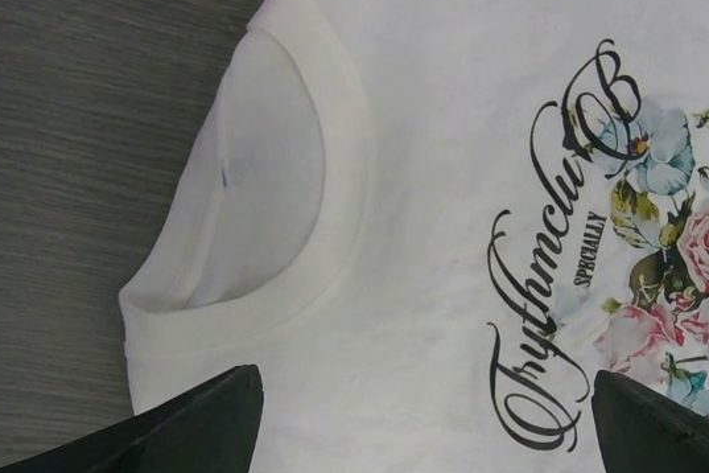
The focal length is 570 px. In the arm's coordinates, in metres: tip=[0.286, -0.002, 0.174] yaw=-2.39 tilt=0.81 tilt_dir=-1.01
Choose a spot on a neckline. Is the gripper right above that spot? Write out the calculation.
Neckline: pixel (185, 328)
Spot straight below the gripper: (370, 319)
Error right in the picture ~ -0.092 m
Error up in the picture ~ -0.002 m
Picture right, in the arm's axes = (cos(yaw), sin(yaw)) = (cos(-2.39), sin(-2.39)) = (-0.731, -0.683)
Picture up, in the arm's axes = (-sin(yaw), cos(yaw)) = (0.683, -0.731)
Move = error right * picture right + error up * picture up = -0.092 * (-0.731, -0.683) + (-0.002) * (0.683, -0.731) = (0.066, 0.064) m
Target = tip + move = (0.286, -0.002) + (0.066, 0.064) = (0.352, 0.062) m
Length of the move = sqrt(0.066**2 + 0.064**2) = 0.092 m
Lined up (within 0.02 m)? 0.092 >= 0.02, so no
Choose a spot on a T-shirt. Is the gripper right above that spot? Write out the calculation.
T-shirt: pixel (535, 189)
Spot straight below the gripper: (370, 319)
Error right in the picture ~ 0.092 m
Error up in the picture ~ 0.070 m
Picture right, in the arm's axes = (cos(yaw), sin(yaw)) = (cos(-2.39), sin(-2.39)) = (-0.731, -0.683)
Picture up, in the arm's axes = (-sin(yaw), cos(yaw)) = (0.683, -0.731)
Move = error right * picture right + error up * picture up = 0.092 * (-0.731, -0.683) + 0.070 * (0.683, -0.731) = (-0.019, -0.114) m
Target = tip + move = (0.286, -0.002) + (-0.019, -0.114) = (0.267, -0.116) m
Length of the move = sqrt((-0.019)**2 + (-0.114)**2) = 0.116 m
Lined up (within 0.02 m)? 0.116 >= 0.02, so no
